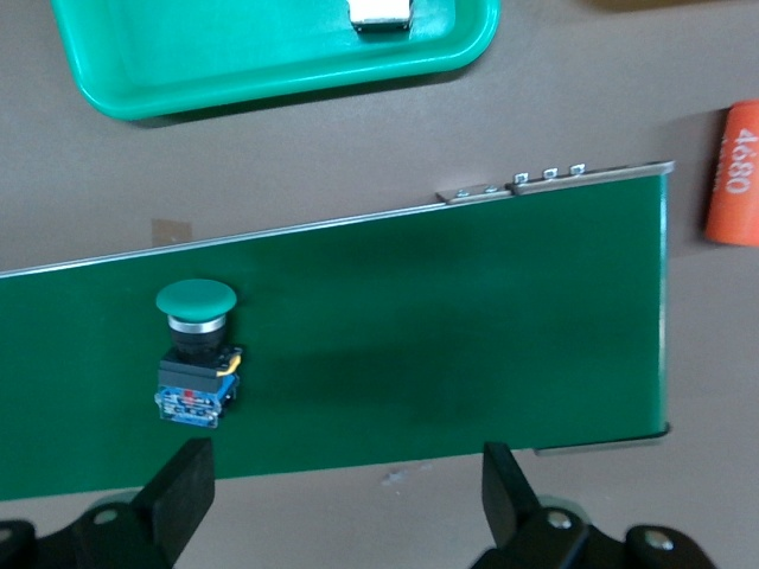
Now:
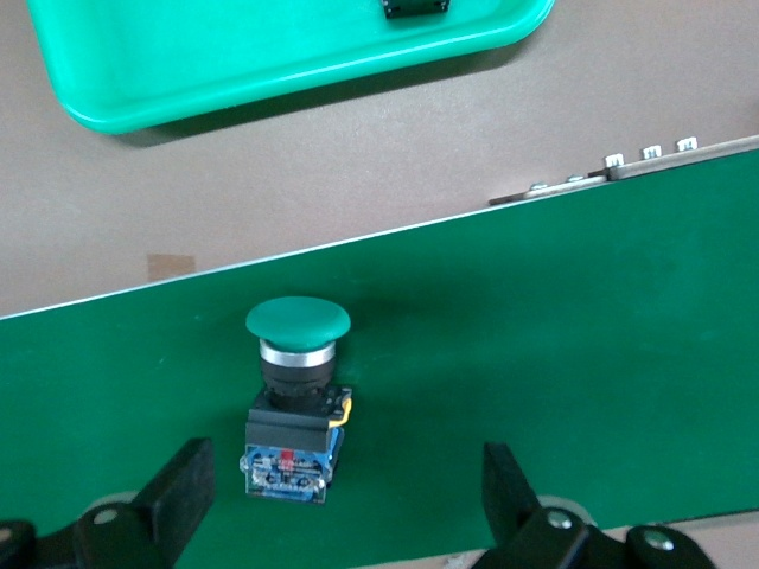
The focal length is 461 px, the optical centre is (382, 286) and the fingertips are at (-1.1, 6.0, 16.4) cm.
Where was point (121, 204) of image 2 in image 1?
[130, 176]
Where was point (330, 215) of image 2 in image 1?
[304, 196]
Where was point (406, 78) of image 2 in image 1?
[371, 87]
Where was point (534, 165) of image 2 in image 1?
[474, 166]
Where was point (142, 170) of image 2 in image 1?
[149, 148]
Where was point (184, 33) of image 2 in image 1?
[185, 32]
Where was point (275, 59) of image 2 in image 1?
[263, 61]
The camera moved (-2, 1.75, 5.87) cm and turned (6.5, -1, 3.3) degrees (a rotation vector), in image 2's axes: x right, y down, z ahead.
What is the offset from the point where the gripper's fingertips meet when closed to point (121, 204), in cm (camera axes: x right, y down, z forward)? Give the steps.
Match in image 1: (130, 176)
Lens distortion: small
Without the rotation = (130, 176) rotated by (-6.5, 1, -3.3) degrees = (141, 245)
Parallax in y = 245 - 204 = 41 px
Pixels from centre = 245 - 286 = -41 px
Depth = (focal length * move down - pixels from centre * move ahead) / parallax = (461 * 1.75 - (-41) * 5.87) / 41 = (806.75 - (-240.67)) / 41 = 1047.42 / 41 = 25.5 cm
Right of the camera ≈ -14.6 cm
Down from the camera ≈ -4.6 cm
Offset = (right, down, depth) - fingertips = (-14.6, -4.6, 25.5) - (-1.1, 6.0, 16.4) = (-13.5, -10.6, 9.1) cm
Is that point where the fingertips would close? no
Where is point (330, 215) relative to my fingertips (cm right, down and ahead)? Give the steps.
Match in image 1: (304, 196)
Lens distortion: small
Without the rotation = (304, 196) rotated by (-6.5, 1, -3.3) degrees = (310, 254)
Parallax in y = 254 - 215 = 39 px
Pixels from centre = 254 - 286 = -32 px
Depth = (focal length * move down - pixels from centre * move ahead) / parallax = (461 * 1.75 - (-32) * 5.87) / 39 = (806.75 - (-187.84)) / 39 = 994.59 / 39 = 25.5 cm
Right of the camera = (x - centre x) * depth / focal length = (330 - 382) * 25.5 / 461 = -2.9 cm
Down from the camera = (y - centre y) * depth / focal length = (215 - 286) * 25.5 / 461 = -3.9 cm
Offset = (right, down, depth) - fingertips = (-2.9, -3.9, 25.5) - (-1.1, 6.0, 16.4) = (-1.8, -9.9, 9.1) cm
Is that point where the fingertips would close? no
